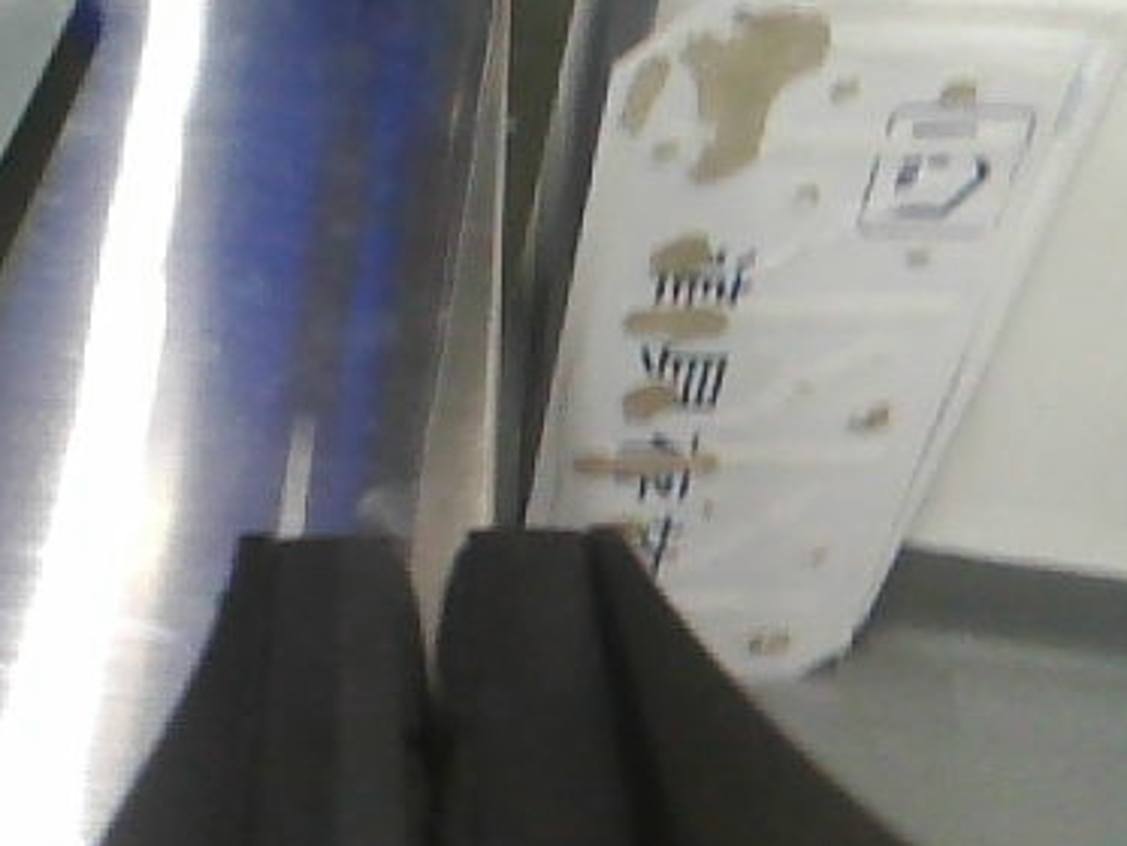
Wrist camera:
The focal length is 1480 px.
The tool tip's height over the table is 15.2 cm.
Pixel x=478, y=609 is 16.5 cm above the table.
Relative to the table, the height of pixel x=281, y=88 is 0.0 cm.
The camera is 25.1 cm above the table.
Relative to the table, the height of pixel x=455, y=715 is 17.0 cm.
